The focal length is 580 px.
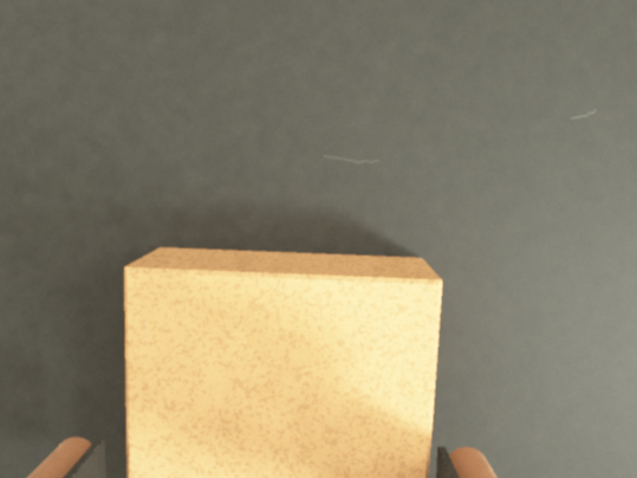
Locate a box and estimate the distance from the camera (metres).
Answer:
(279, 388), 0.116 metres

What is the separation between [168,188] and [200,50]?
0.107ft

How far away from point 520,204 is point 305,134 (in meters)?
0.052

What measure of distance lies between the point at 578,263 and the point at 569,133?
30mm

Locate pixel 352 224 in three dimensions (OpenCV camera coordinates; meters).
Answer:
(0.008, -0.003, 0.137)

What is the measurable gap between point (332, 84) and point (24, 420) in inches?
4.45

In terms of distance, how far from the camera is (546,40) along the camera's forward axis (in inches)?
5.15

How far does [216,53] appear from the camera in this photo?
0.132 metres

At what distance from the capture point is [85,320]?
14.2cm

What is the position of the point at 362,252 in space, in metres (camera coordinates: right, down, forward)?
(0.010, 0.003, 0.138)

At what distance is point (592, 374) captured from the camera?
142 millimetres

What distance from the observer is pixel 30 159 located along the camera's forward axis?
0.447 ft

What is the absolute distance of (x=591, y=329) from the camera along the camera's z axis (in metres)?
0.140

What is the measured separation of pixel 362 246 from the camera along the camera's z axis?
13.8cm

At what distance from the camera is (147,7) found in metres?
0.131
